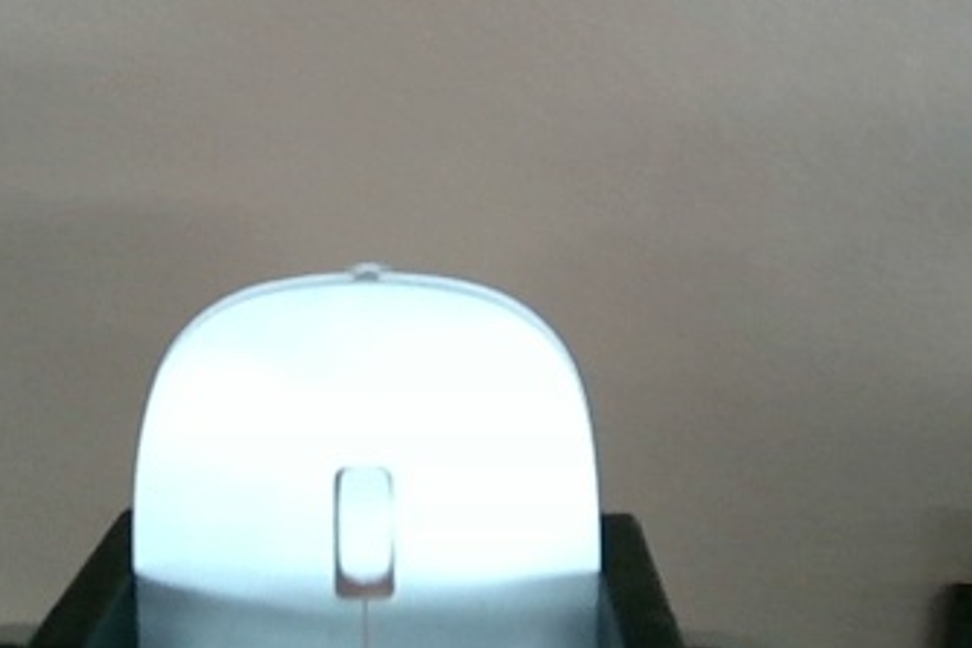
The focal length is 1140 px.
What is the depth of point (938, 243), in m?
0.277
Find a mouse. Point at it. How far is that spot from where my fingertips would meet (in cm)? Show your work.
Where the fingertips would meet: at (376, 606), depth: about 16.4 cm
Mouse: at (369, 486), depth: about 12.9 cm
Ahead = object depth - fingertip depth = 12.9 - 16.4 = -3.5 cm
Right of the fingertips: about 0.1 cm
Down from the fingertips: about -2.7 cm
Total distance = sqrt(ahead^2 + right^2 + down^2) = sqrt((-3.5)^2 + 0.1^2 + (-2.7)^2) = 4.4 cm
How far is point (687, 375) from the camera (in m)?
0.279
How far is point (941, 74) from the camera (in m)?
0.272
